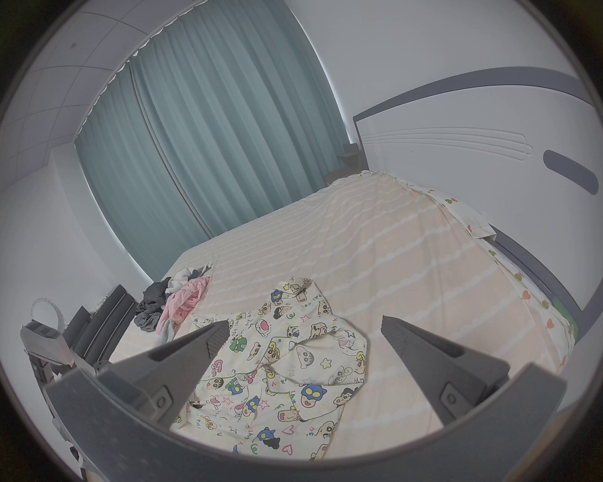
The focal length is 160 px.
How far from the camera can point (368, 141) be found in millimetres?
954

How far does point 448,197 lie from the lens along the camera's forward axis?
1.301 ft

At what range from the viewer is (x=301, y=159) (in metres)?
1.44

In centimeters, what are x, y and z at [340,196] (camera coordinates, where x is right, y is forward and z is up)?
(18.8, 75.7, 21.4)

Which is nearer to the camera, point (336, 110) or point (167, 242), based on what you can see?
point (336, 110)

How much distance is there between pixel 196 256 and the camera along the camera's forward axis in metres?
1.22

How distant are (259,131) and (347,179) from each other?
87.0cm

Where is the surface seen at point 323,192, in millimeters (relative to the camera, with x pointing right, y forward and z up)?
(163, 1177, 366)

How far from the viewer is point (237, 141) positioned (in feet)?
4.14

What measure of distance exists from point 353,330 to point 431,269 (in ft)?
0.70

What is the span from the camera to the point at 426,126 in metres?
0.41

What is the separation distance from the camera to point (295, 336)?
34.4cm

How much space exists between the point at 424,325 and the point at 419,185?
2.148 feet

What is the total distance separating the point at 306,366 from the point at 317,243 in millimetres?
435

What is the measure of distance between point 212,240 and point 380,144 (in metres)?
1.54

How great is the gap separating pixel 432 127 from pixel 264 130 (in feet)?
4.25

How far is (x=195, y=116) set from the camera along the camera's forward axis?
1093mm

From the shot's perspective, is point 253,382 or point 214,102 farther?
point 214,102

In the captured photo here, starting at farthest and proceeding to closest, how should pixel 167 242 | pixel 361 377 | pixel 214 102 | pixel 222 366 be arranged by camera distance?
pixel 167 242 → pixel 214 102 → pixel 222 366 → pixel 361 377

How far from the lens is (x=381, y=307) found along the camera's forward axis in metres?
0.31

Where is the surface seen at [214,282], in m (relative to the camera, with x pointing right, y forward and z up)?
(-0.435, 0.749, -0.207)

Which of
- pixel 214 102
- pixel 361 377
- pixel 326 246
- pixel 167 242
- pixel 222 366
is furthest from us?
pixel 167 242
